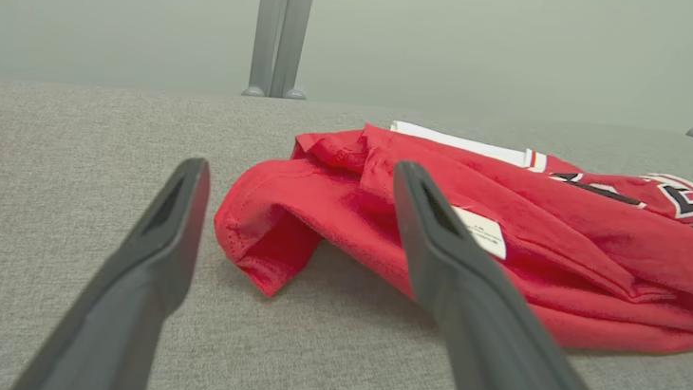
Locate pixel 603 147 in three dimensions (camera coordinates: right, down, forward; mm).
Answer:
(264, -51, 511)

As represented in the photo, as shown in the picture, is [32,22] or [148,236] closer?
[148,236]

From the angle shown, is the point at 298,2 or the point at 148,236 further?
the point at 298,2

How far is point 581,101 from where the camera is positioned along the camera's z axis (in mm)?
956

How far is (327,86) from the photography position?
77.0cm

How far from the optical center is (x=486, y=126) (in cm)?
48.9

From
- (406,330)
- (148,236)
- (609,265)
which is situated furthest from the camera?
(609,265)

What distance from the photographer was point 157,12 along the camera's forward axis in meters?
0.608

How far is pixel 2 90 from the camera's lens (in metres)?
0.331

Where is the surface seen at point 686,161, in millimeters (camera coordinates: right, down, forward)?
(369, -38, 544)

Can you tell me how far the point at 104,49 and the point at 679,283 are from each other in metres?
0.677

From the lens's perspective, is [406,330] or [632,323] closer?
[406,330]

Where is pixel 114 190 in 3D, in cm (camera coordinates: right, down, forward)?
(-13.8, -0.2, 26.2)

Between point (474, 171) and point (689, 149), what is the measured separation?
0.463m

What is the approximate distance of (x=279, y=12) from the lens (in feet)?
2.188

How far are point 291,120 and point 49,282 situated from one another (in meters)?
0.235

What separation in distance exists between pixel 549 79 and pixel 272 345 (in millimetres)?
847

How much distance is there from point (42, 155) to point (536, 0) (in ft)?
2.569

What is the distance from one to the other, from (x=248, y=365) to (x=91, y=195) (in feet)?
0.451

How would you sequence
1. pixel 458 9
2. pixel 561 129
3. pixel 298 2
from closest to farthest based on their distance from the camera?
pixel 561 129
pixel 298 2
pixel 458 9

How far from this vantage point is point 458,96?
2.816 feet

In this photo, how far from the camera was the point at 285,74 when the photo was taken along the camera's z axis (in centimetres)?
73.3

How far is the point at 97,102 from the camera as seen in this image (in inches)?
13.68
